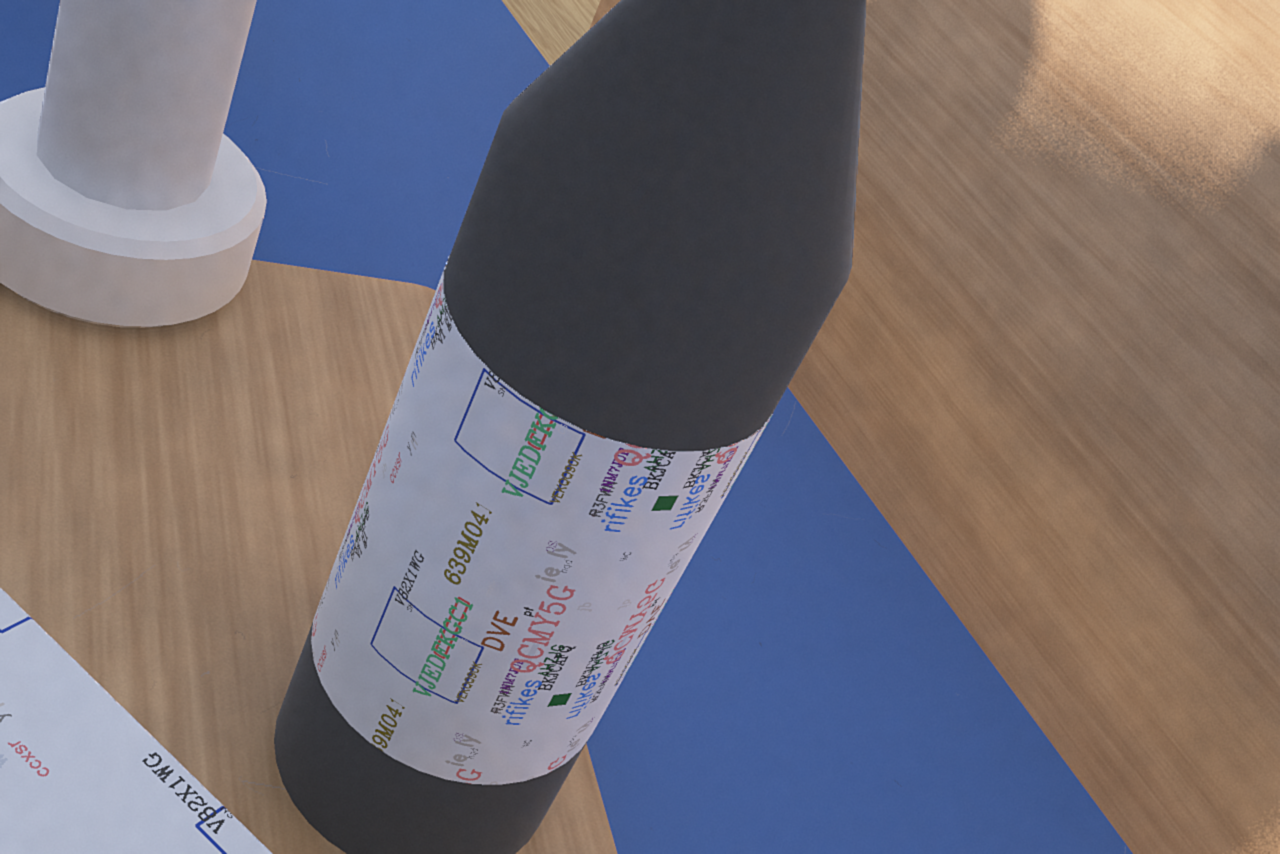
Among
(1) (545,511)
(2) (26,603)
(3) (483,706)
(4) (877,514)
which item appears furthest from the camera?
(4) (877,514)

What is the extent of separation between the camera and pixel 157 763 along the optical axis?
325 mm

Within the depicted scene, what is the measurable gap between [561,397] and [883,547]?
0.296 meters

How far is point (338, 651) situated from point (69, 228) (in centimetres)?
18.8

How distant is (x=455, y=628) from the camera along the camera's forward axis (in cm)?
34.4

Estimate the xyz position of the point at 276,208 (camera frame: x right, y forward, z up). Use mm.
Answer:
(-136, 593, 82)

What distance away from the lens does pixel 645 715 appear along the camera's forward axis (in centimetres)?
47.1

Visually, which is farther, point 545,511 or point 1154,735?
point 1154,735

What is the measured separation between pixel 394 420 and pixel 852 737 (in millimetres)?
217

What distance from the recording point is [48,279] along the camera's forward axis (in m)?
0.490

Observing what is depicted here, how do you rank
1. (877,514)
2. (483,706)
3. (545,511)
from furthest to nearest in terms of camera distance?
(877,514) → (483,706) → (545,511)

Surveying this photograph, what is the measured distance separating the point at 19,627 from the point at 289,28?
0.422 m

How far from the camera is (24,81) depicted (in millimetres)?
594

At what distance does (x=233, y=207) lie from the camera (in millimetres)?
518

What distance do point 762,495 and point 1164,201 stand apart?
0.189 metres

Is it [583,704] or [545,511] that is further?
[583,704]

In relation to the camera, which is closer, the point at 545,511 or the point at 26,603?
the point at 545,511

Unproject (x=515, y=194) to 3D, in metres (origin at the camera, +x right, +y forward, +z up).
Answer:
(-0.023, 0.295, 0.043)

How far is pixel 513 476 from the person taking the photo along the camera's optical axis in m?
0.318

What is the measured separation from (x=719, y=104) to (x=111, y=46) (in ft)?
0.834

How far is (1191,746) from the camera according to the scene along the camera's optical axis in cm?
59.7

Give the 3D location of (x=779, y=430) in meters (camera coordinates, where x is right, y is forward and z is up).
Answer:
(0.053, 0.608, -0.001)

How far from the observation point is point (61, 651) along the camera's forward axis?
337 mm
